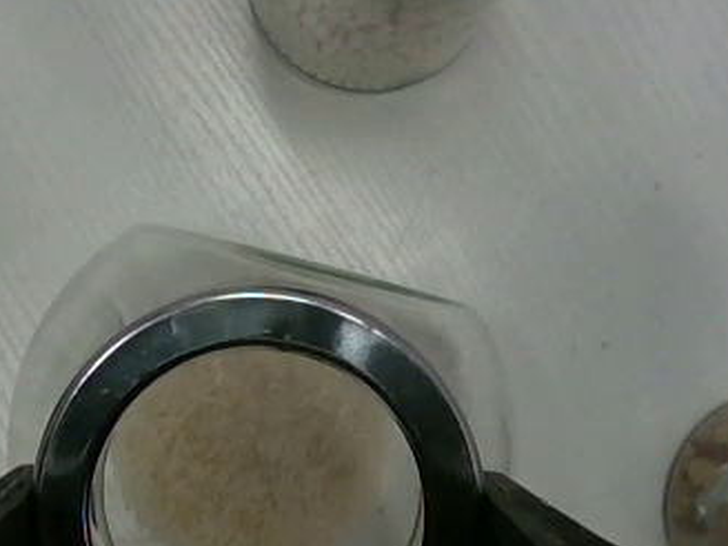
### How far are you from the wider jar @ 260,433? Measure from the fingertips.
~1.4 cm

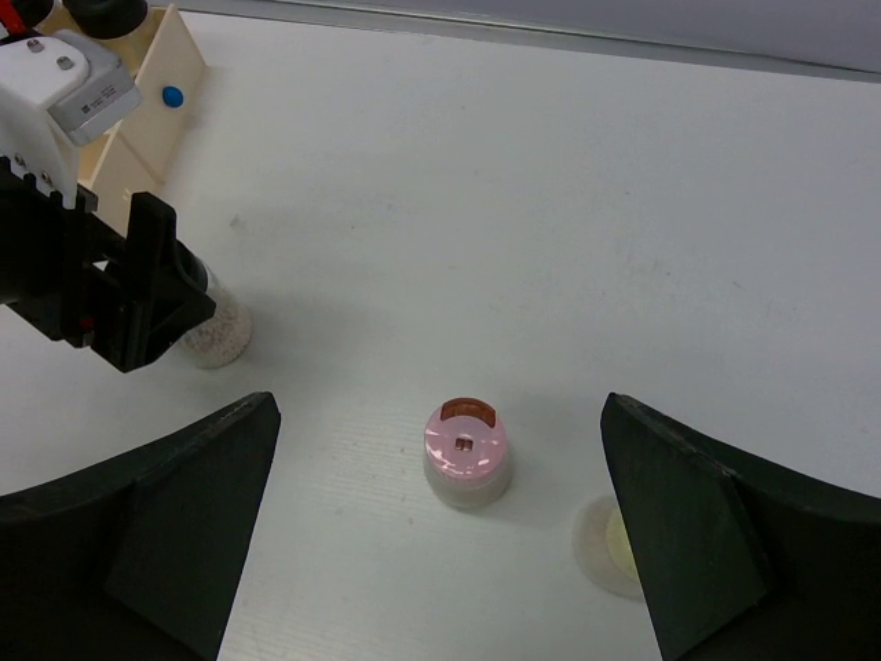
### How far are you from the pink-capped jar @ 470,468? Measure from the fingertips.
~15.8 cm

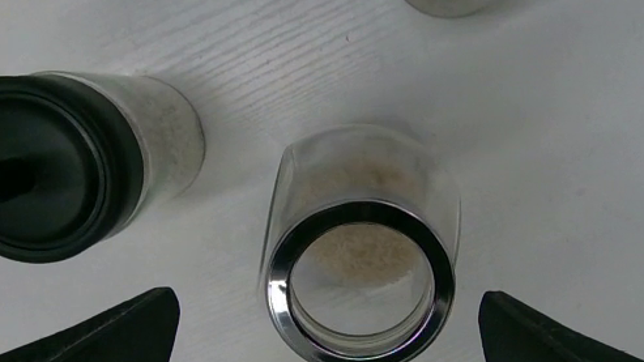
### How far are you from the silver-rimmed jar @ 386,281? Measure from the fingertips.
~14.1 cm

